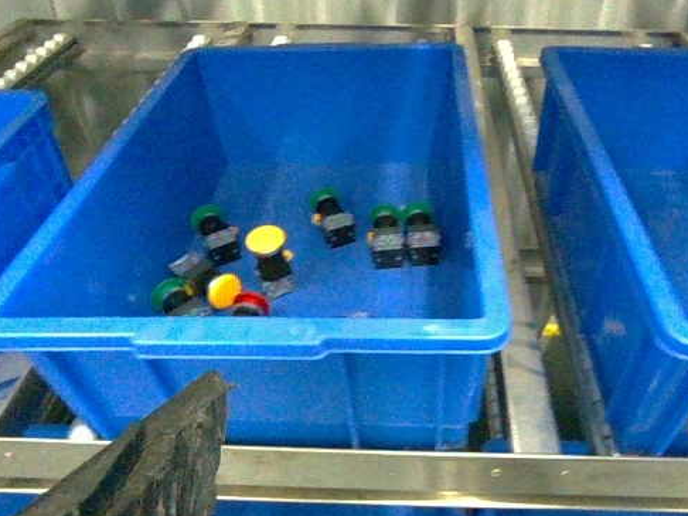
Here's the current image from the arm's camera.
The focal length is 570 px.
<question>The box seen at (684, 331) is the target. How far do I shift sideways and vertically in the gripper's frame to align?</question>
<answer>right 6.9 inches, down 5.8 inches</answer>
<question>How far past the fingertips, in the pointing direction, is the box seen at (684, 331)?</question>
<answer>8.5 inches</answer>
